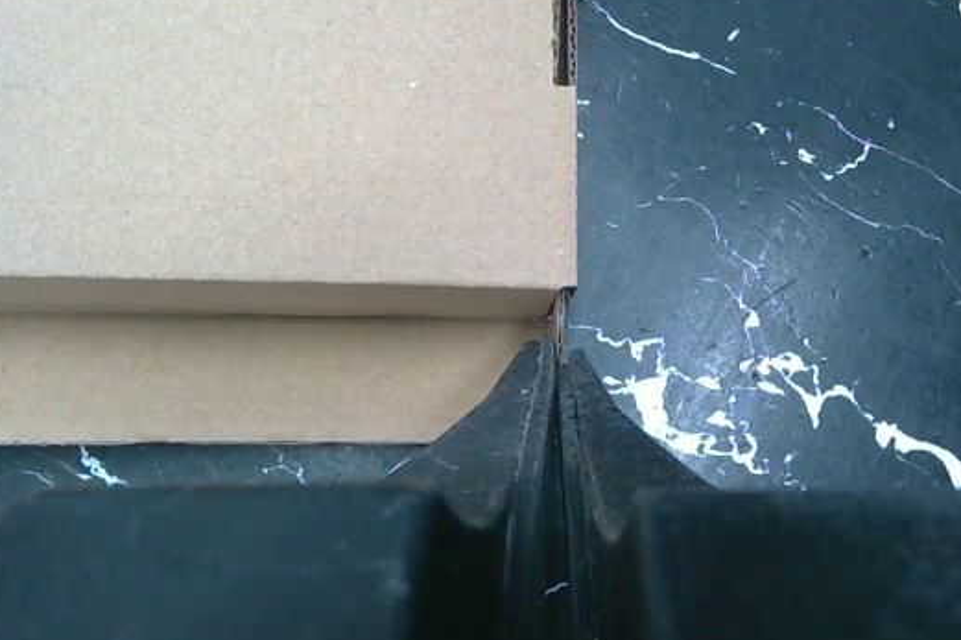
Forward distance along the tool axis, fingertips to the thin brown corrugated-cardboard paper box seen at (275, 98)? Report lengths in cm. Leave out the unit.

3

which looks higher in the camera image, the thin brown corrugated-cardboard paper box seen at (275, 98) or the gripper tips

the thin brown corrugated-cardboard paper box seen at (275, 98)

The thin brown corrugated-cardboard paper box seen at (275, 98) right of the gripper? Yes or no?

no

